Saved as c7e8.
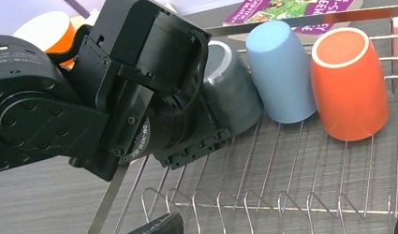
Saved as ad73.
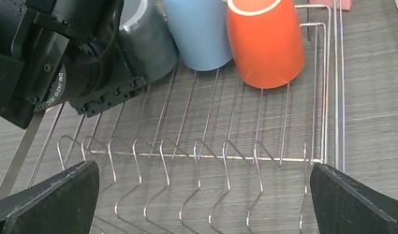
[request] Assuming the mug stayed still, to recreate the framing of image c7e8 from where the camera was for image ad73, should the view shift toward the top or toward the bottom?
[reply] Toward the top
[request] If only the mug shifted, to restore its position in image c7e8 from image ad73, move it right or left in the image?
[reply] Right
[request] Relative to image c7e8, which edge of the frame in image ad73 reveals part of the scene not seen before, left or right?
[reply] Right
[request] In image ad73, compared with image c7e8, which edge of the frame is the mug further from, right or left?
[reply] Right
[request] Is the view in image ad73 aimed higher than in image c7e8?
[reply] No
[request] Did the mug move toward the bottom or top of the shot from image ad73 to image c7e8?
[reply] Bottom
